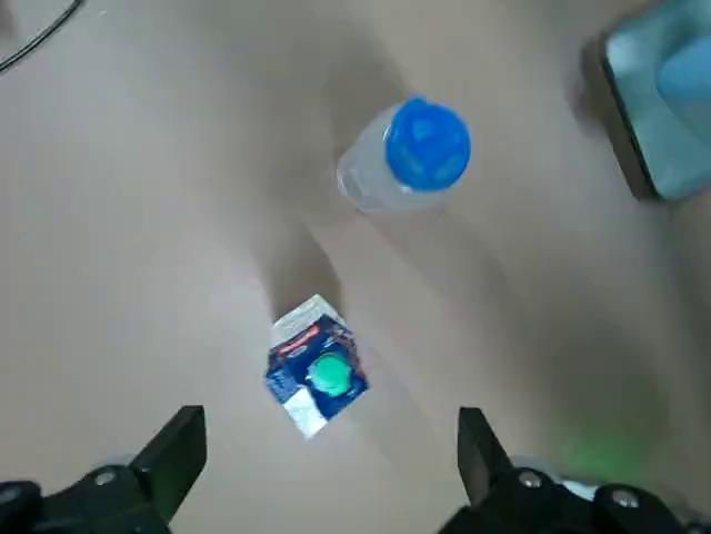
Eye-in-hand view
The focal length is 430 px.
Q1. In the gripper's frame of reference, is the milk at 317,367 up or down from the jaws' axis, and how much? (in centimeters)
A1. Move the gripper 5.7 cm down.

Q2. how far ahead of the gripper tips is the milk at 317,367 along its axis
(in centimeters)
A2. 20.8 cm from the fingertips.

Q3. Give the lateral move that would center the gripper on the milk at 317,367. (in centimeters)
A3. Something like 3.0 cm to the left.

